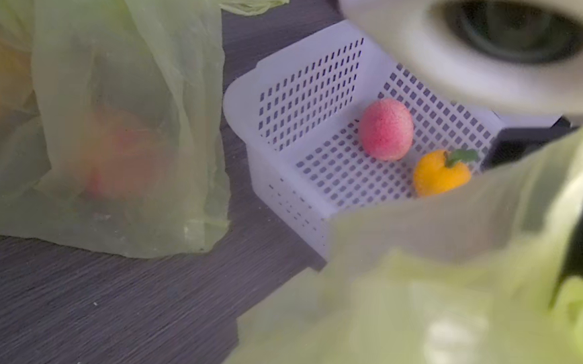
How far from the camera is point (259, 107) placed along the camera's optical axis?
41.9cm

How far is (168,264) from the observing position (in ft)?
1.312

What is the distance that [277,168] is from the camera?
0.359 metres

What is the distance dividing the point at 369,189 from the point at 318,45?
0.150 m

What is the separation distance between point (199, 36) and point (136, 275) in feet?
0.576

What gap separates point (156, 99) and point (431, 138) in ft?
1.055

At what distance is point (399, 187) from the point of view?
20.59 inches

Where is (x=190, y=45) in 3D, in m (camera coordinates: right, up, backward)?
(-0.060, 0.082, -0.342)

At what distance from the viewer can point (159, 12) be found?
1.084ft

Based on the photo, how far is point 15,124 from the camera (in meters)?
0.363

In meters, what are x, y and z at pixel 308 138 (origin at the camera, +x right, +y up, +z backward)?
(0.024, 0.043, -0.512)

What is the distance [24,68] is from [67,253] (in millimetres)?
123

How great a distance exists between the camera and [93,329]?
1.182 feet

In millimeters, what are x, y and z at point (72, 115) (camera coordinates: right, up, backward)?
(-130, 36, -341)

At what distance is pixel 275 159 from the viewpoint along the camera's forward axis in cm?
36.3

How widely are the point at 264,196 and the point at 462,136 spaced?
0.242 m

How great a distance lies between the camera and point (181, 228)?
0.375 metres
